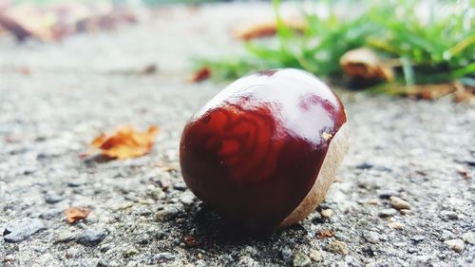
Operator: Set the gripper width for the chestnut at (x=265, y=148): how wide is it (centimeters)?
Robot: 3.2 cm or so.
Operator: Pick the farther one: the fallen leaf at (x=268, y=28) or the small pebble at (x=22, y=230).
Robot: I think the fallen leaf.
